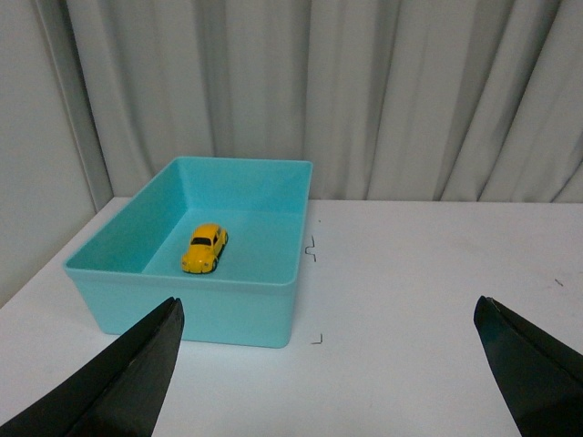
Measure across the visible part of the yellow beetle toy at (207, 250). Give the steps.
Actual size ≈ 4.5 cm
Opposite edges: (189, 242), (219, 256)
Apparent size = √((219 − 189)² + (256 − 242)²) = 33 px
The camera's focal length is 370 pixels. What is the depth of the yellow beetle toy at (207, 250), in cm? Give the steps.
Distance = focal length × actual size ÷ apparent size = 370 × 4.5 ÷ 33 = 50.5 cm
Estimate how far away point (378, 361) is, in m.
0.389
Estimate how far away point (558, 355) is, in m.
0.076
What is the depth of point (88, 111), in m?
0.594
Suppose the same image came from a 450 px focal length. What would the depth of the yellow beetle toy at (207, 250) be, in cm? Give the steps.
Distance = focal length × actual size ÷ apparent size = 450 × 4.5 ÷ 33 = 61.4 cm
